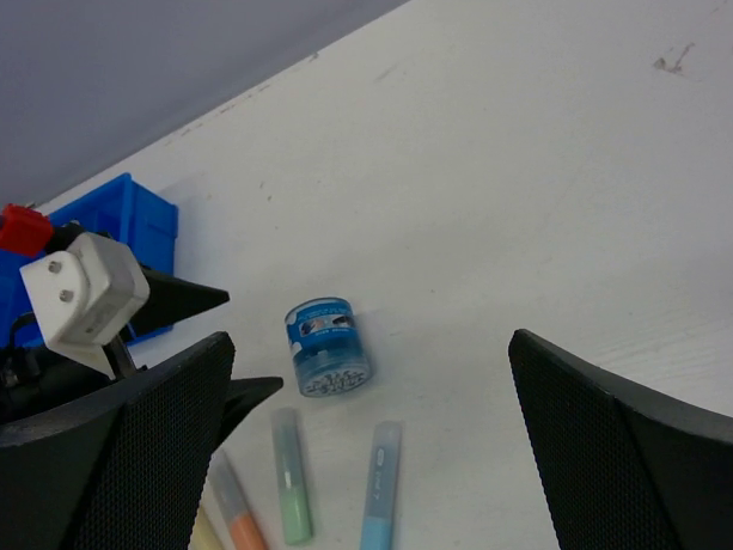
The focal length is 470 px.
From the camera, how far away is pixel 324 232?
52.2 centimetres

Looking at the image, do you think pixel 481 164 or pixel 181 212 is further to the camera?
pixel 181 212

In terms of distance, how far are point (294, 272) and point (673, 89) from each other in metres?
0.40

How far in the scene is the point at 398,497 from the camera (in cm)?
38.4

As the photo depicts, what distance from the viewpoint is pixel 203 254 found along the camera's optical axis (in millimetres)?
602

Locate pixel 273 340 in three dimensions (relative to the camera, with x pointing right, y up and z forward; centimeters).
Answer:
(-9.9, -6.9, 50.2)

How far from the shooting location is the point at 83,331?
8.91 inches

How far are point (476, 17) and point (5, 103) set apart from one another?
0.68m

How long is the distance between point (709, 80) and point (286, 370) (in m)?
0.47

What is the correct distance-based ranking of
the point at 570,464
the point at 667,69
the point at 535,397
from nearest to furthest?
1. the point at 570,464
2. the point at 535,397
3. the point at 667,69

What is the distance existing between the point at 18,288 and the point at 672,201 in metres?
0.88

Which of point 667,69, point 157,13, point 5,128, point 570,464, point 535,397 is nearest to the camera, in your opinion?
point 570,464

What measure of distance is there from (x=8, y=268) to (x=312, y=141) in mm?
524

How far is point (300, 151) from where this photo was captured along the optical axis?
1.928ft

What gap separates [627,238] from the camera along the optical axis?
0.38 meters

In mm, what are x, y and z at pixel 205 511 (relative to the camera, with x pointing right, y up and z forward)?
(-160, -234, 464)

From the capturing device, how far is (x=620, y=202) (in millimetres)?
388

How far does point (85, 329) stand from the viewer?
227 mm

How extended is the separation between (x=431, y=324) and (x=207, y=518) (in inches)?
11.48

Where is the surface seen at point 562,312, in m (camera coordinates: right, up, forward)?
(0.159, -0.031, 0.378)

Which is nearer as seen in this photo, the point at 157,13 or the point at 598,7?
the point at 598,7

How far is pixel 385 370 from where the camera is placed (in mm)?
431

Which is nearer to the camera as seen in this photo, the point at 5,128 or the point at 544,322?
the point at 544,322
